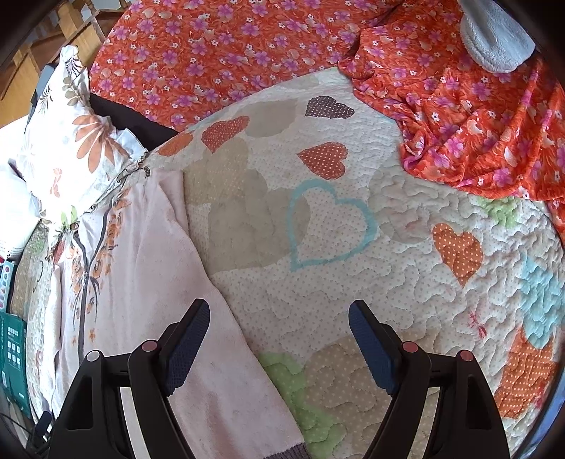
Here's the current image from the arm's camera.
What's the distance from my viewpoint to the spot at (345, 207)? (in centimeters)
About 19.9 cm.
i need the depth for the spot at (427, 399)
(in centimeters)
Looks like 9.9 cm.
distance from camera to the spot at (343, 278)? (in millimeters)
The camera is 168 mm from the spot at (343, 278).
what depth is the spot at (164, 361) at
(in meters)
Looks like 0.063 m.
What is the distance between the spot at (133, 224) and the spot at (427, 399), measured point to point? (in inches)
~15.0 in
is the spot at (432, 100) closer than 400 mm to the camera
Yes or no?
yes
